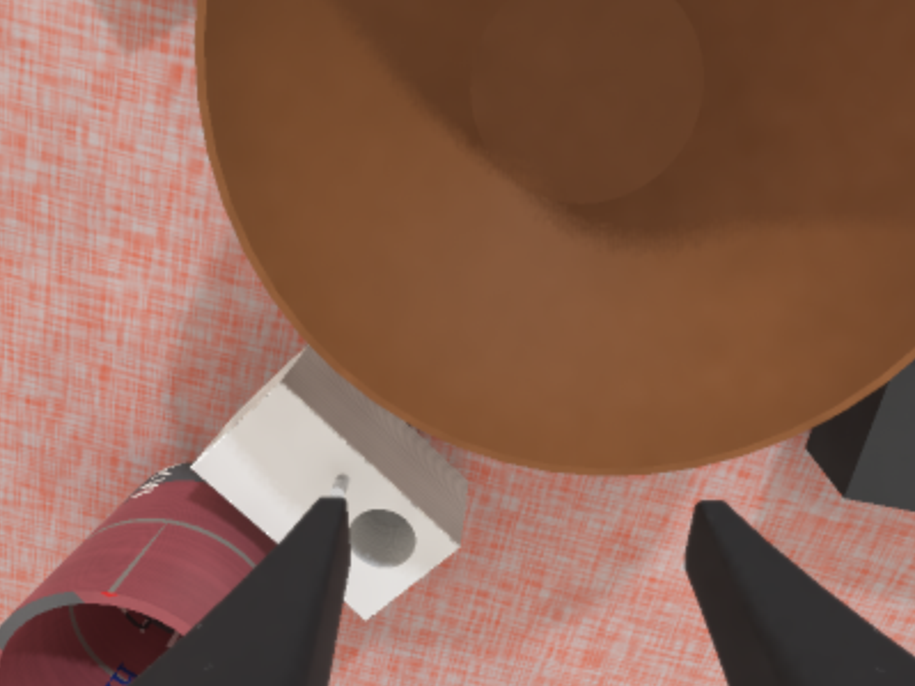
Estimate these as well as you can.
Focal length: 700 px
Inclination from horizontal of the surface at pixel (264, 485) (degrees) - 0 degrees
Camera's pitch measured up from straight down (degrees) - 22 degrees
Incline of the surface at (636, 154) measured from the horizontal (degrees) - 0 degrees
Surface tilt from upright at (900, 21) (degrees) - 37 degrees
